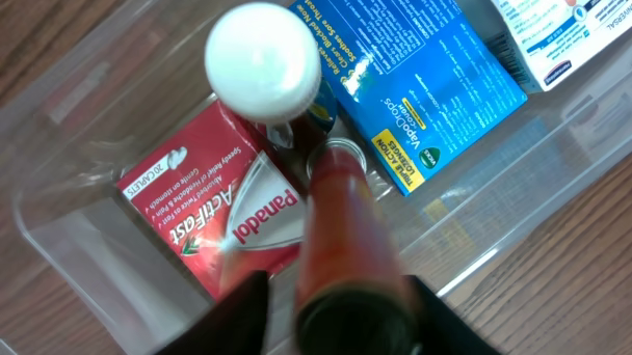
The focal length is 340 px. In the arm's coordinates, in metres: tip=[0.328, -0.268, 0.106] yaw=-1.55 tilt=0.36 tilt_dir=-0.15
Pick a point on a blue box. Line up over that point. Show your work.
Blue box: at (426, 90)
Spot straight below the gripper: (330, 288)
Gap right in the picture: about 0.050 m
Gap up in the picture: about 0.065 m
Picture right, in the arm's axes = (cos(yaw), sin(yaw)) = (cos(-1.55), sin(-1.55)) = (0.021, -1.000)
Picture up, in the arm's axes = (-sin(yaw), cos(yaw)) = (1.000, 0.021)
Move = gap right * picture right + gap up * picture up = 0.050 * (0.021, -1.000) + 0.065 * (1.000, 0.021) = (0.066, -0.049) m
Goal = tip + move = (0.328, -0.268) + (0.066, -0.049) = (0.394, -0.317) m
Length of the move = sqrt(0.066^2 + (-0.049)^2) = 0.082 m
Lined up already (within 0.02 m)? 0.082 >= 0.02, so no
